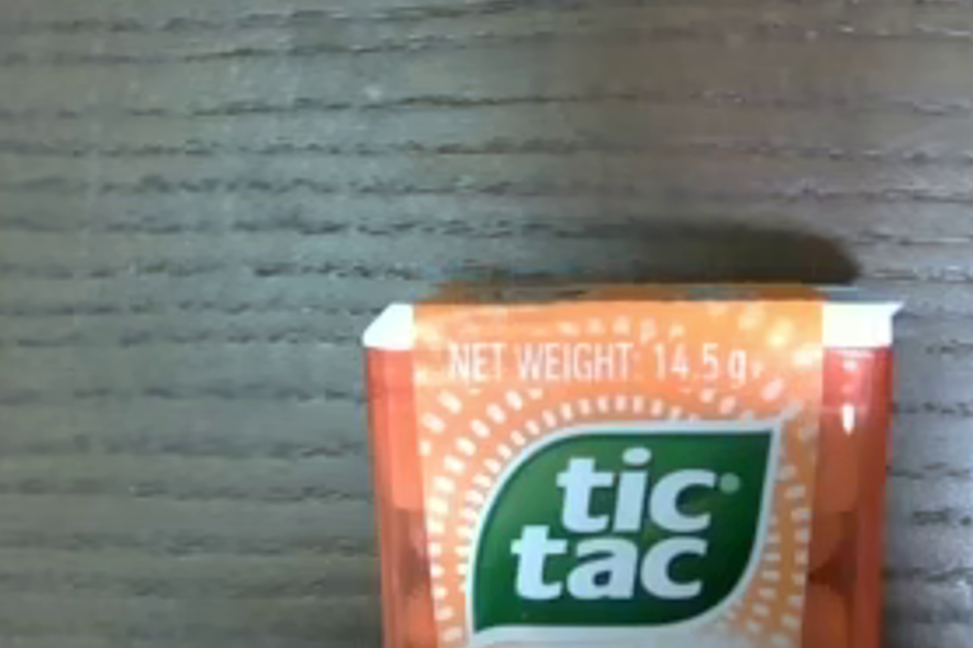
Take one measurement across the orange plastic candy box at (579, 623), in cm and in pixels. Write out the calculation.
Physical size ~ 3.5 cm
Edge pixels: (386, 623), (876, 623)
Size in the image = 876 - 386 = 490 px
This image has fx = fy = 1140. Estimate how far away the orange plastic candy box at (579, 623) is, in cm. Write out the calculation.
Distance from the camera = focal length * physical size / size in the image = 1140 * 3.5 / 490 = 8.1 cm
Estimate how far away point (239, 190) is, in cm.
9.8
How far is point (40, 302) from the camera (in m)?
0.100
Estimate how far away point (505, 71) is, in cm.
9.6
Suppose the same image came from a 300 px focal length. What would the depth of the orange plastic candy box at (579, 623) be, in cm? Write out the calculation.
Distance from the camera = focal length * physical size / size in the image = 300 * 3.5 / 490 = 2.1 cm
